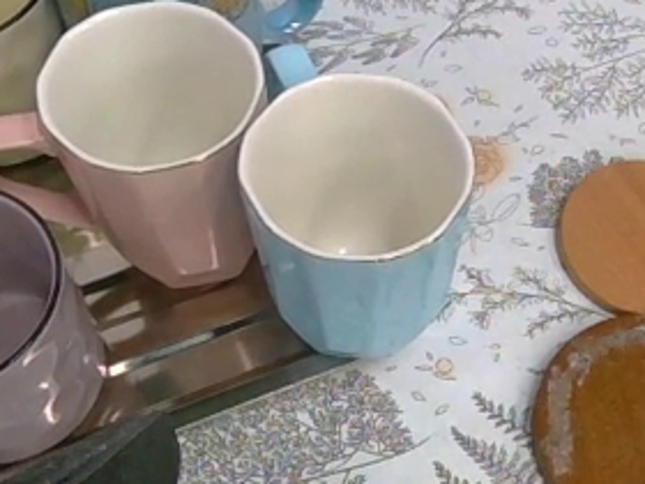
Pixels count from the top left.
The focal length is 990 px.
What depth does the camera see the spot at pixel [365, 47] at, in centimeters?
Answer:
54.7 cm.
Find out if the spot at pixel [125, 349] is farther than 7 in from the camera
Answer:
Yes
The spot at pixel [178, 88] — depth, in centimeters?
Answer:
About 42.7 cm from the camera.
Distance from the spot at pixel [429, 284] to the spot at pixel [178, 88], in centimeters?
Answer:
Just about 13.6 cm.
